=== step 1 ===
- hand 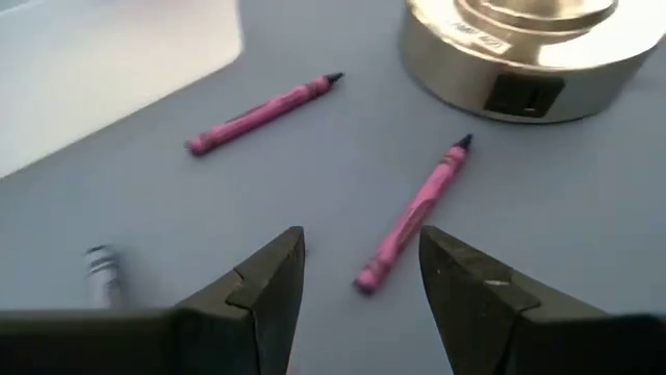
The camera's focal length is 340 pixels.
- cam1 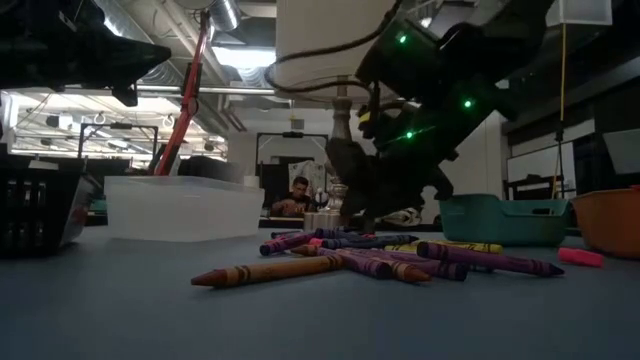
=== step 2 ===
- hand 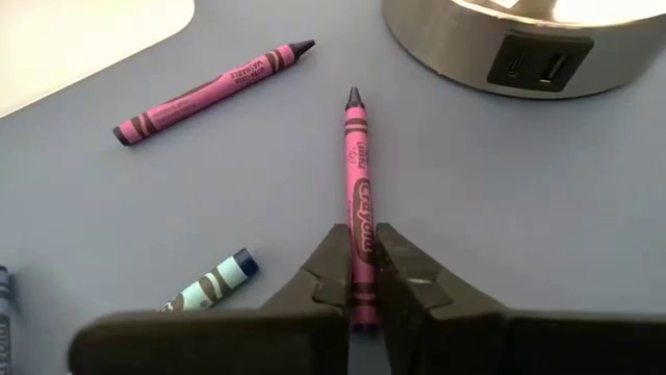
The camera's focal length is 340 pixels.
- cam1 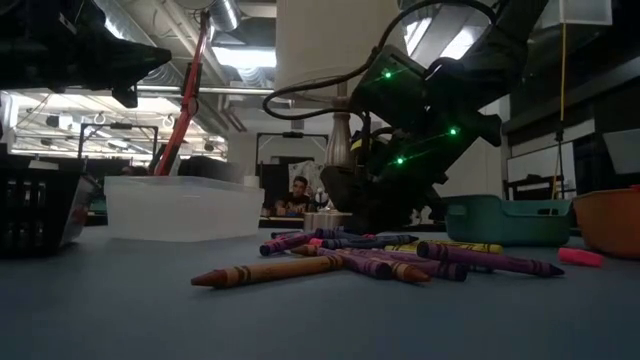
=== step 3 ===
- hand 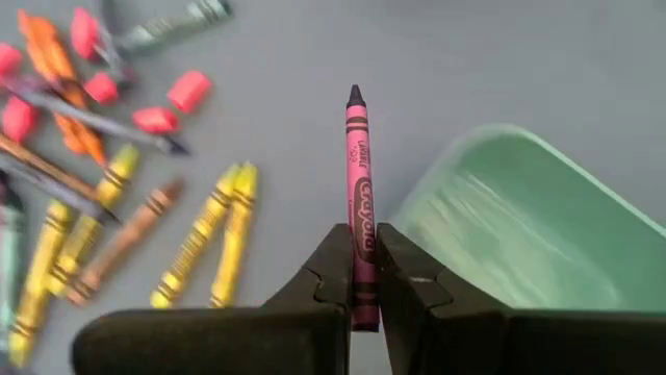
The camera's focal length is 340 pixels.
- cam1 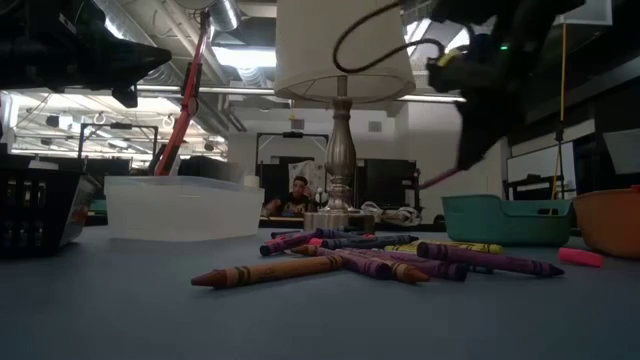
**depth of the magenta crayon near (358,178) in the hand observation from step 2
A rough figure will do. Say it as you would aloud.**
one hundred fourteen millimetres

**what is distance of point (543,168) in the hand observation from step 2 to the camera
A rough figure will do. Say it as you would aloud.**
one hundred twenty-one millimetres

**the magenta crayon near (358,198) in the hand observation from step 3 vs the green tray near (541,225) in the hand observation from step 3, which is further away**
the green tray

